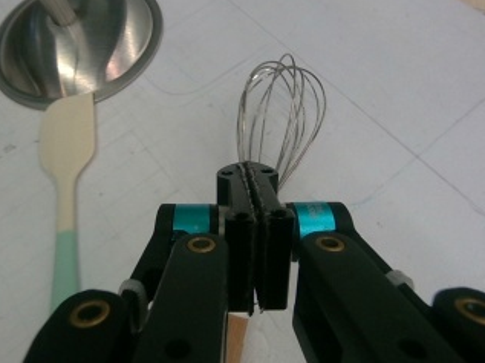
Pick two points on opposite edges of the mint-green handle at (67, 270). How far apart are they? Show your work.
Real size ≈ 1.5 cm
Endpoints: (53, 269), (79, 271)
Size in the image = sqrt((79 - 53)^2 + (271 - 269)^2) = 26 px
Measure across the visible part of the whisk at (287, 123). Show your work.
Real size ≈ 5.9 cm
Endpoints: (242, 93), (312, 140)
Size in the image = sqrt((312 - 242)^2 + (140 - 93)^2) = 84 px
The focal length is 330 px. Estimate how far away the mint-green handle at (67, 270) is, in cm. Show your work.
Depth = focal length * real size / size in the image = 330 * 1.5 / 26 = 19.0 cm
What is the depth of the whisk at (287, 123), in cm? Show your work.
Depth = focal length * real size / size in the image = 330 * 5.9 / 84 = 23.2 cm
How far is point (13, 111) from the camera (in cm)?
25.2
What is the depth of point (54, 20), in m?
0.26
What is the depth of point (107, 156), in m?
0.23
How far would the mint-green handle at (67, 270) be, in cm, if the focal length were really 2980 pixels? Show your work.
Depth = focal length * real size / size in the image = 2980 * 1.5 / 26 = 171.9 cm
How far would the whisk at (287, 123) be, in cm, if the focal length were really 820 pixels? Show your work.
Depth = focal length * real size / size in the image = 820 * 5.9 / 84 = 57.6 cm
